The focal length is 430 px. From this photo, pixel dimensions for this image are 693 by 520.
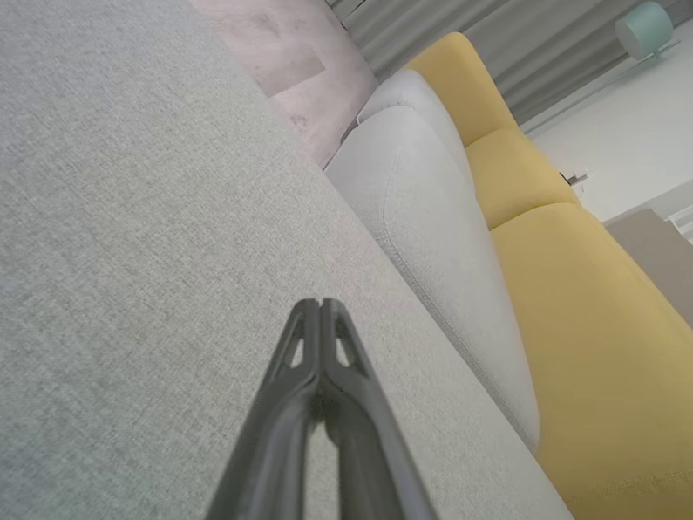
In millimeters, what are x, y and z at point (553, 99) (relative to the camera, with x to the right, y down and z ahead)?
(1571, -1222, 3371)

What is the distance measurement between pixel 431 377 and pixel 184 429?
0.236 meters

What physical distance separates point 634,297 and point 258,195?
106.4 cm

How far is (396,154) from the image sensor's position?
920 mm

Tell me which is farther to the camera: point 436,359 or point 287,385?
point 436,359

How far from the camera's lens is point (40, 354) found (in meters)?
0.120

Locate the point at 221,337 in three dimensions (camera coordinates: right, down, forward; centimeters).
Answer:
(-5.4, 3.3, 17.9)

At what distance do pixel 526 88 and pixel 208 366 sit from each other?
147.46 inches

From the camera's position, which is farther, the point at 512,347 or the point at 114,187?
the point at 512,347

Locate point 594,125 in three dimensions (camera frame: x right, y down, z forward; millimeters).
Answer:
(1468, -797, 2628)

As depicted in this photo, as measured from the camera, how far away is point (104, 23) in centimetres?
23.2

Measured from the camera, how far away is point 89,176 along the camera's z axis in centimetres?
16.5

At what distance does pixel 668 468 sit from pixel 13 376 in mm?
897

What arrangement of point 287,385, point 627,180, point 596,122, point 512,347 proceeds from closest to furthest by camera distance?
point 287,385
point 512,347
point 627,180
point 596,122

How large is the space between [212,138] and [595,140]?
2731 mm

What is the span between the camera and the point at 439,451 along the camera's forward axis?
0.286 metres

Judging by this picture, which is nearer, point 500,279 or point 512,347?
point 512,347

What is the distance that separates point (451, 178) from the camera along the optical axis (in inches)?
46.39

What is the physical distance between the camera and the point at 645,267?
1506 mm

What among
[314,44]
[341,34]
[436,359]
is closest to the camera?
[436,359]

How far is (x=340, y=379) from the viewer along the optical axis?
0.250ft

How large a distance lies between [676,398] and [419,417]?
28.68 inches

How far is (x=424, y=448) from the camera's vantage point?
0.270 metres
